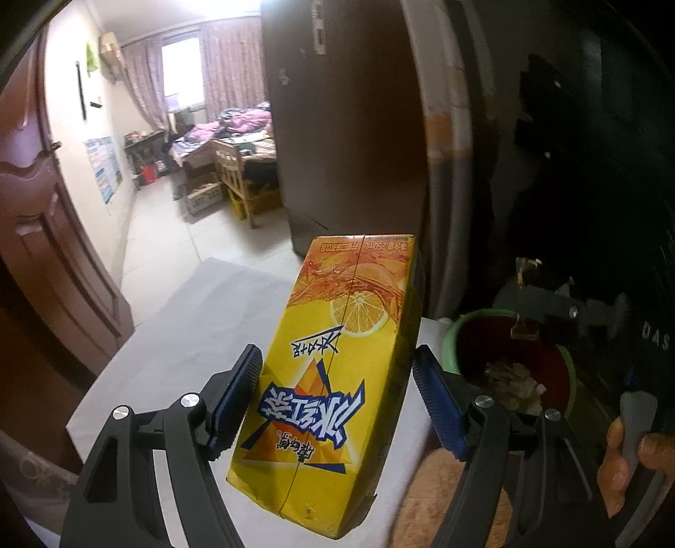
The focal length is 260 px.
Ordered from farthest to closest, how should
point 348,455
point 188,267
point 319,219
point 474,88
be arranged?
1. point 188,267
2. point 319,219
3. point 474,88
4. point 348,455

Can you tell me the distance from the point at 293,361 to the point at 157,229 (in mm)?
2282

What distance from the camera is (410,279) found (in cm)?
10.6

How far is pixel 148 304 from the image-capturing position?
112.5cm

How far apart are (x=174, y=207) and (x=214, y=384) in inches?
103.12

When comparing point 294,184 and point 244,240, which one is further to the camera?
point 244,240

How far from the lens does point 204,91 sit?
3.074 meters

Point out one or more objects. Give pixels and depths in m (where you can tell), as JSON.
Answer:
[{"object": "yellow iced-tea carton", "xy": [338, 367], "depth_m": 0.093}, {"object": "white table", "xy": [177, 337], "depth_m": 0.397}, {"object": "dark wardrobe", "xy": [346, 127], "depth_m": 0.613}, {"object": "brown wooden door", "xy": [47, 236]}, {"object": "red liner", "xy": [493, 339]}]

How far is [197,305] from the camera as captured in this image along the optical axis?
453mm

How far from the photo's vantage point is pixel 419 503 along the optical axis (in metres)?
0.208

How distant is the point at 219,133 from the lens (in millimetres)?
1872

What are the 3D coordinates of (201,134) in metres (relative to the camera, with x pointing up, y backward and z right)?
(1.515, -1.987, -1.331)

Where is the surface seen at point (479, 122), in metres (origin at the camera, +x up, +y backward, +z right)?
(0.224, -0.261, 0.192)

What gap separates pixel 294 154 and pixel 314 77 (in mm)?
362

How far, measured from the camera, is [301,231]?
3.915 feet

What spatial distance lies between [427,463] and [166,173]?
457.5 cm

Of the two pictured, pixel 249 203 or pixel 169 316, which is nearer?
pixel 169 316

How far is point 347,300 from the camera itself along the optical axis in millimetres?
109
